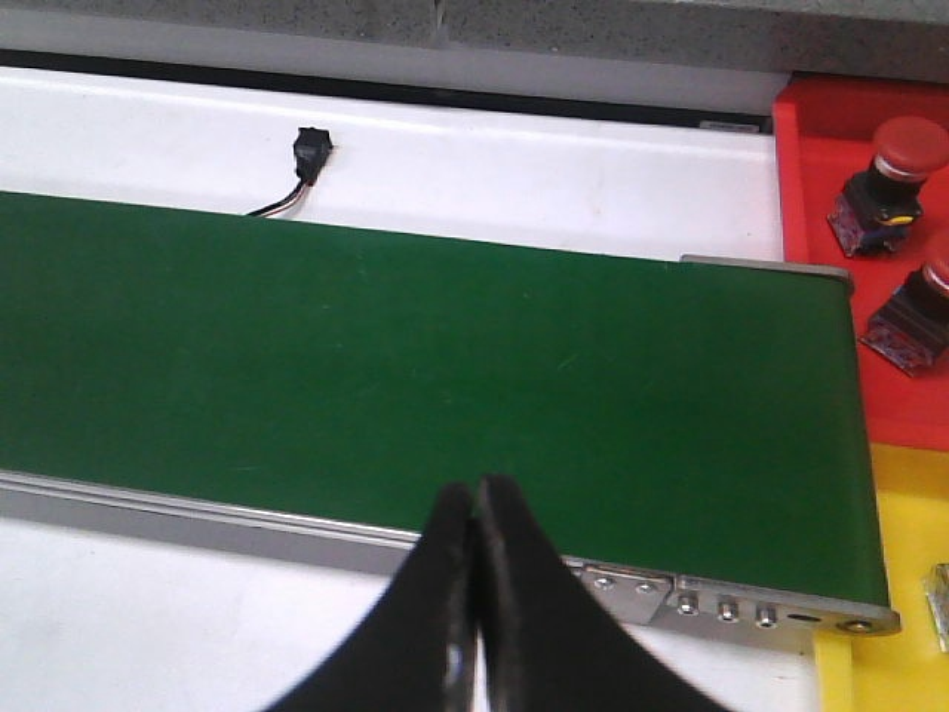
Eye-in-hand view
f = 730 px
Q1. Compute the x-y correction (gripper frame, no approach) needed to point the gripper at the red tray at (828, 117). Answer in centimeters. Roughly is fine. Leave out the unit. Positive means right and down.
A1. 22, -4

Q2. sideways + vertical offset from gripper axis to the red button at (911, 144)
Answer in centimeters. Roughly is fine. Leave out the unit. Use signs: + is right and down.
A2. 22, -3

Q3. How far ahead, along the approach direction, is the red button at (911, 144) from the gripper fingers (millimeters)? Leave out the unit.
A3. 283

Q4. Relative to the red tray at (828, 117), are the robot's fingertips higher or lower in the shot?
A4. lower

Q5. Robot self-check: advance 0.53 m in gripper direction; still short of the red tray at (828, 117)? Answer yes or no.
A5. no

